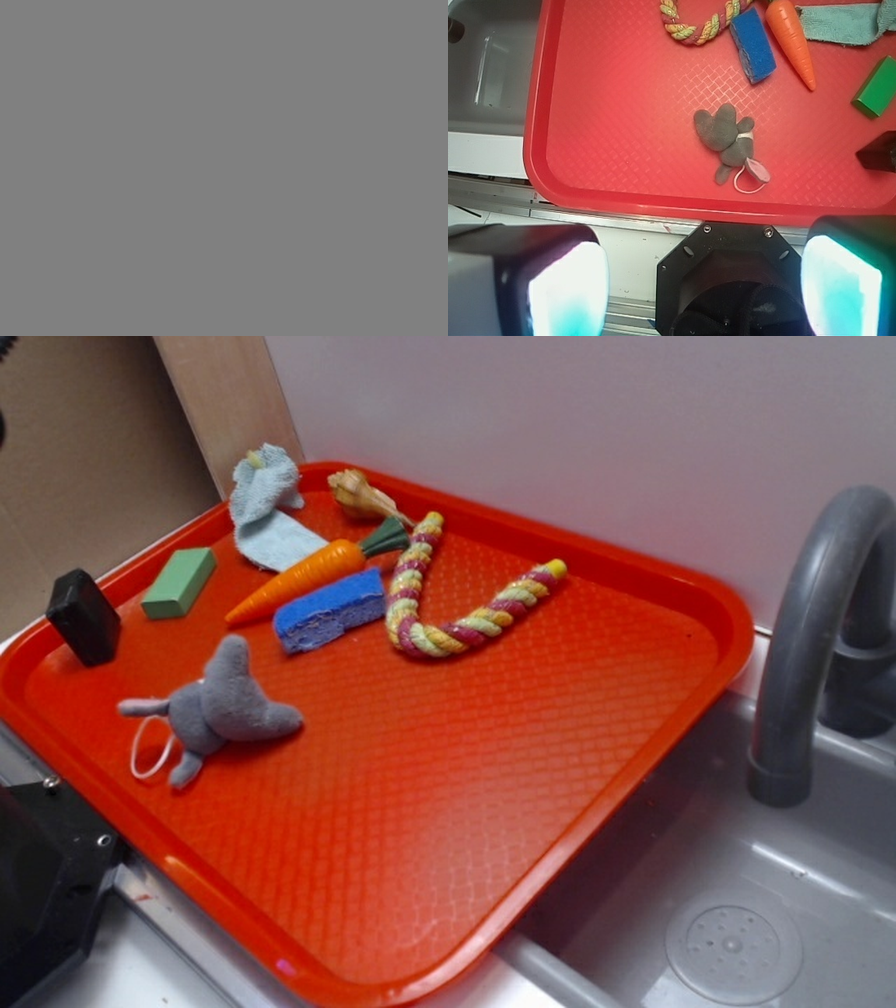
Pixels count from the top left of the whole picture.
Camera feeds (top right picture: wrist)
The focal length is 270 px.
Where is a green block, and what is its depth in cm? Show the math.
Position in the image: (880, 86)
Endpoints: (867, 79), (894, 97)
Span in pixels = √((894 - 867)² + (97 - 79)²) = 32 px
Real span ≈ 3.2 cm
Distance = focal length × real span / span in pixels = 270 × 3.2 / 32 = 27.0 cm
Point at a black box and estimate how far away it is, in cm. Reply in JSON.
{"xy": [894, 152], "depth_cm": 22.5}
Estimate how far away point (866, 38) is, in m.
0.271
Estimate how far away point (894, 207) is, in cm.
26.2
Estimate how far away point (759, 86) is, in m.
0.281
